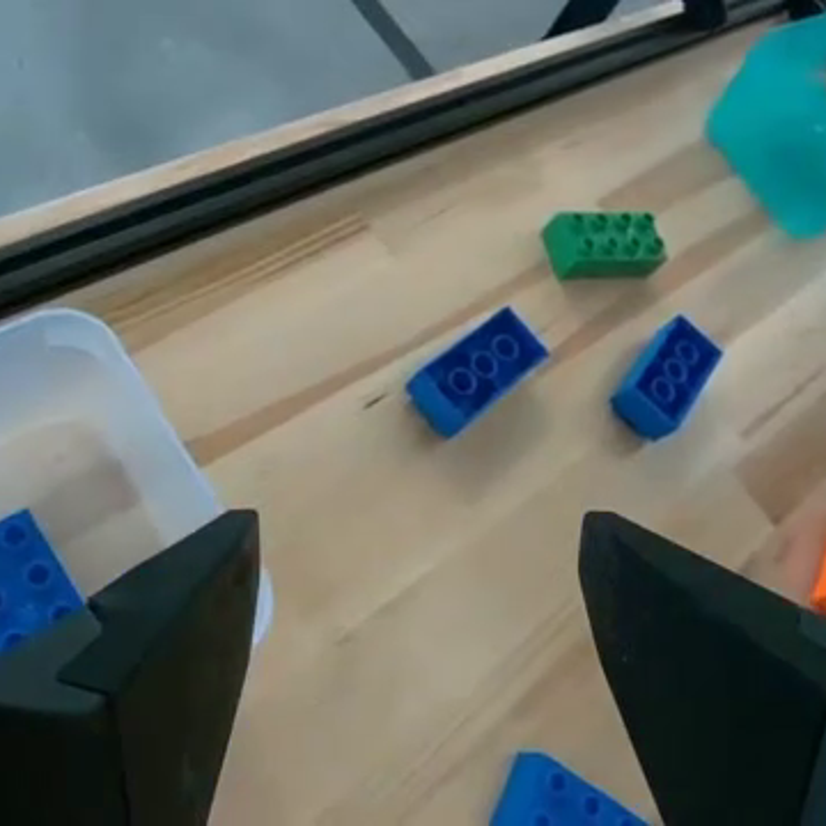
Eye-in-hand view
- In a left-right mirrored copy of the photo, which side of the blue block near (464, 379) is the blue brick near (652, 400) on, right or left?
A: right
B: left
- B
- If someone at the camera is told to take the rightmost of the two, which do they pick, the blue block near (464, 379) or the green block near (602, 244)?
A: the green block
B: the blue block
- A
- If this image were spun half a turn, would the gripper appear left of the green block near (602, 244)?
A: no
B: yes
- A
- Which side of the frame should the arm head for if it wants to avoid the blue brick near (652, 400): right or left?
A: left
B: right
- A
- If objects in the photo were listed from top to bottom, which of the blue block near (464, 379) or the green block near (602, 244) would come earlier?
A: the blue block
B: the green block
- B
